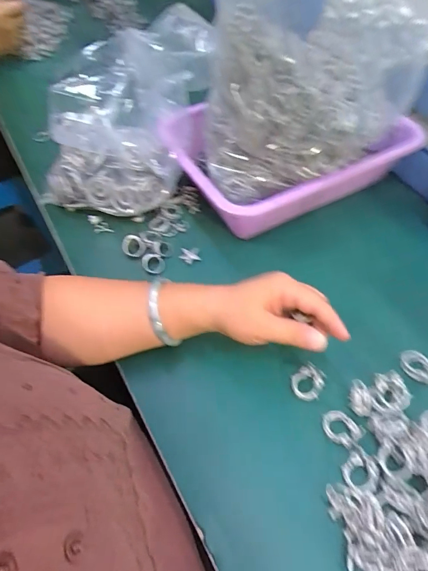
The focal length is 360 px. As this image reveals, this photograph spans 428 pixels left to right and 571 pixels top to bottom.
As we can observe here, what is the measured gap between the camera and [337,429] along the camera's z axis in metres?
0.336

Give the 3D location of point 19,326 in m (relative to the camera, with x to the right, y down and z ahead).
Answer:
(-0.162, 0.034, 0.303)

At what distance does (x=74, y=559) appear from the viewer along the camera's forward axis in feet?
0.624

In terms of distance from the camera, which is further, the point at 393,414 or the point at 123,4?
the point at 123,4

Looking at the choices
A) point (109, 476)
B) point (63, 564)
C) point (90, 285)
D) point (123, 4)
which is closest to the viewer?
point (63, 564)

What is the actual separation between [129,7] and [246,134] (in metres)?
0.675

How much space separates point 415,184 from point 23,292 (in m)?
0.496

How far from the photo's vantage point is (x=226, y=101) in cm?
39.5

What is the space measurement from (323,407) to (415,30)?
756 millimetres

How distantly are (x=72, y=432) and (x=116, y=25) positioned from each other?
88.1cm

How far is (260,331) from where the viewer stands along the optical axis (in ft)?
1.044

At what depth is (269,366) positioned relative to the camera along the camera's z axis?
373mm

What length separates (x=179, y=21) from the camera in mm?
631

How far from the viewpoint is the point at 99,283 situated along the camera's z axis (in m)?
0.370

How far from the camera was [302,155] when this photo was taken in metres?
0.393

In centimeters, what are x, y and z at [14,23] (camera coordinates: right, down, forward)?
(-37.6, -49.3, 68.4)

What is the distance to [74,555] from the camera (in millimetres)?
192

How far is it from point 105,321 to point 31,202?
73.7 cm

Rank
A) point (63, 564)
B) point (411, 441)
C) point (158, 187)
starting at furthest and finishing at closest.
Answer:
point (158, 187), point (411, 441), point (63, 564)

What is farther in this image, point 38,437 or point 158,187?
point 158,187

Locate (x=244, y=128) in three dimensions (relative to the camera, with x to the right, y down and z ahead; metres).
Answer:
(0.032, -0.168, 0.388)

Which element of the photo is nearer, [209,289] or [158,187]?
[209,289]
